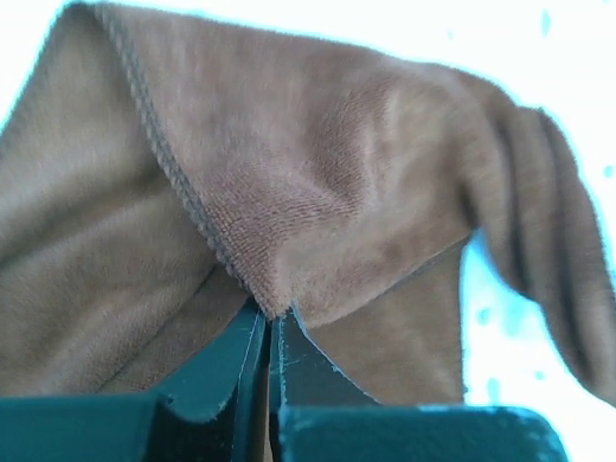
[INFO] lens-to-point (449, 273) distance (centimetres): 22.8
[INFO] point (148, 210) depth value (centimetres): 16.0
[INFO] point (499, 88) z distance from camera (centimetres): 21.3
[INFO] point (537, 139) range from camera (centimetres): 20.7
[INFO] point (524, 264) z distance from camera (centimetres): 21.2
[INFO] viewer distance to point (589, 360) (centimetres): 18.7
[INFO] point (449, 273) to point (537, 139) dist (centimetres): 7.3
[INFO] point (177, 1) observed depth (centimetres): 17.7
